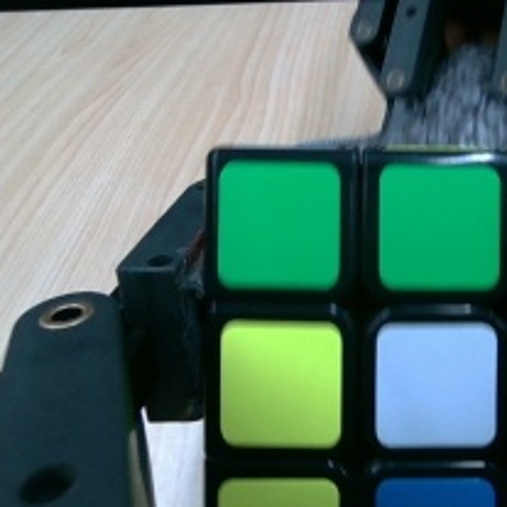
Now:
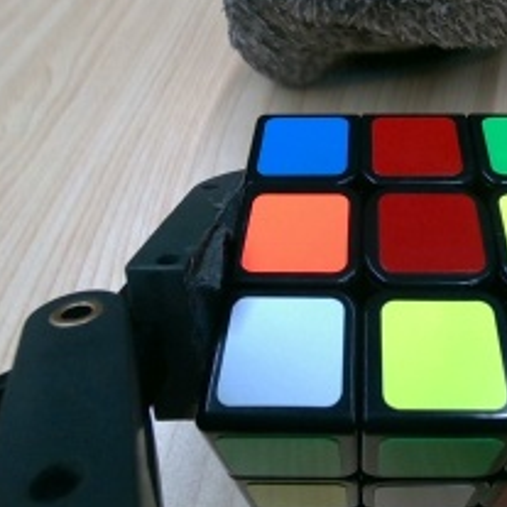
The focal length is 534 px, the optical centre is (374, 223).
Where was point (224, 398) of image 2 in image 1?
moved
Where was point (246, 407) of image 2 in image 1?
moved
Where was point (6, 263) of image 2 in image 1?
out of view
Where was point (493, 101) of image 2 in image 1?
hidden
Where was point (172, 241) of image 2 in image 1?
on the gripper
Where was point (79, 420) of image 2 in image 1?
on the gripper
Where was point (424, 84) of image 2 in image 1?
hidden
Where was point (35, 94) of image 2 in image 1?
out of view
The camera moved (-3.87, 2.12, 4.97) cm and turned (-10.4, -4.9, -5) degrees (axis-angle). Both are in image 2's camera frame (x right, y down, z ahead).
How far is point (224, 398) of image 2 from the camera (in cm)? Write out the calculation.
In image 1: it moved, so can't triangulate
Depth ≈ 6.7 cm
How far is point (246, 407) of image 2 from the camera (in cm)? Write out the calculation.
In image 1: it moved, so can't triangulate
Depth ≈ 6.6 cm
